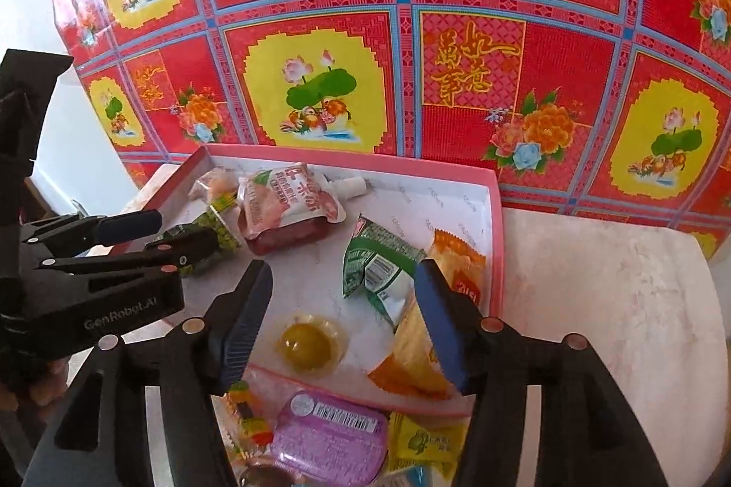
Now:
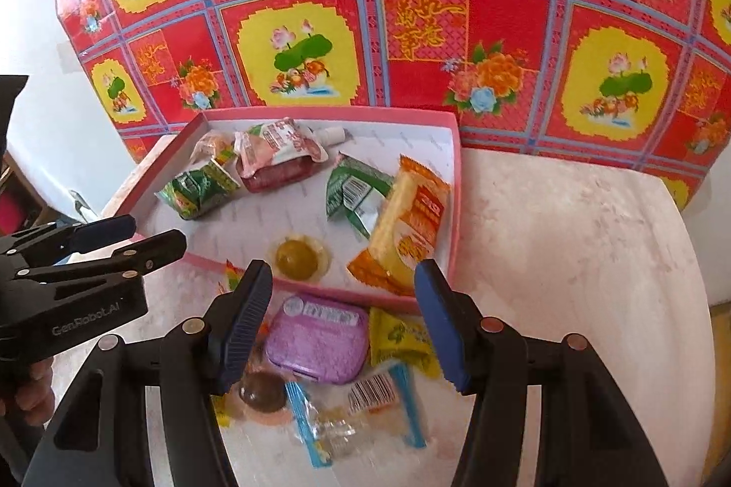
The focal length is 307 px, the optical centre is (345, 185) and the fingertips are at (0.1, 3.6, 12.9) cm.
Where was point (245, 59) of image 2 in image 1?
[252, 91]
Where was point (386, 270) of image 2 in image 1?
[413, 377]
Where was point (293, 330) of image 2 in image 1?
[301, 431]
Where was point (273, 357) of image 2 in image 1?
[278, 456]
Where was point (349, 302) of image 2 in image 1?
[366, 406]
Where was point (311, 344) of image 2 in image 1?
[321, 448]
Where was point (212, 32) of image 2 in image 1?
[215, 57]
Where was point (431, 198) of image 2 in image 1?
[468, 284]
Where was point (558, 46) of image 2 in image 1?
[616, 99]
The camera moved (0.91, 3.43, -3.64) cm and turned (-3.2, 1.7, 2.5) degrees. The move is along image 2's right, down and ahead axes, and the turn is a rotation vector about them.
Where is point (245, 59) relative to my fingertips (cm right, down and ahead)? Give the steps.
Same point in image 1: (252, 91)
Lens distortion: too large to triangulate
Estimated depth: about 26.4 cm
Right of the camera: about -9.6 cm
Down from the camera: about -12.1 cm
From the fingertips = (right, down, depth) - fingertips = (-9.6, -12.1, 26.4) - (0.1, 3.6, 12.9) = (-9.7, -15.7, 13.5) cm
Would the fingertips close on that exact spot? no
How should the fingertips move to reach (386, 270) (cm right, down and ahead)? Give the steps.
Same point in image 1: (413, 377)
Lens distortion: too large to triangulate
Estimated depth: about 15.9 cm
Right of the camera = (x - centre x) * depth / focal length = (386 - 345) * 15.9 / 307 = 2.1 cm
Down from the camera = (y - centre y) * depth / focal length = (270 - 185) * 15.9 / 307 = 4.4 cm
From the fingertips = (right, down, depth) - fingertips = (2.1, 4.4, 15.9) - (0.1, 3.6, 12.9) = (2.0, 0.8, 3.0) cm
Would the fingertips close on that exact spot? no
